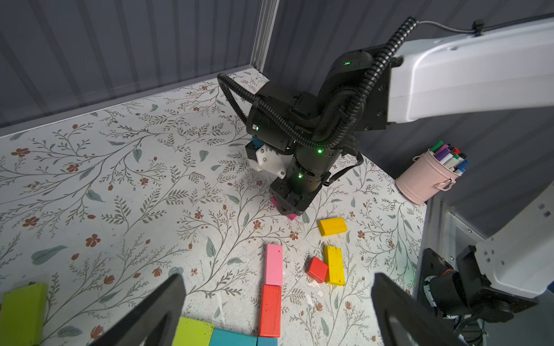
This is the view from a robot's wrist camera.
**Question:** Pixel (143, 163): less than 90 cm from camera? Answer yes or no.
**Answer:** yes

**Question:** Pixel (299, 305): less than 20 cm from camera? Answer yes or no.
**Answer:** no

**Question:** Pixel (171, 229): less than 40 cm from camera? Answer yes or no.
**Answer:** yes

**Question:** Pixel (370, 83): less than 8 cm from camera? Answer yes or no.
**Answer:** no

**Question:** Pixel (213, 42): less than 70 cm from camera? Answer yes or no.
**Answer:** yes

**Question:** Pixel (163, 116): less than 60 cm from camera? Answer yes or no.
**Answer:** yes

